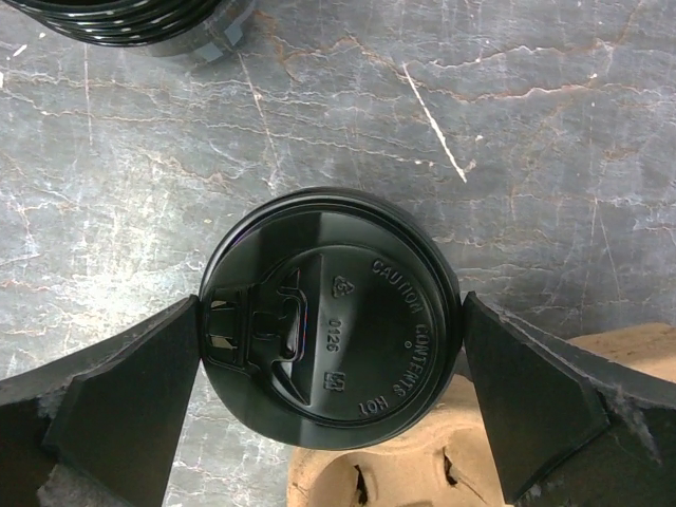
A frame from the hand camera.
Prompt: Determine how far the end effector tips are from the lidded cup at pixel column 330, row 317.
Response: approx 5 mm

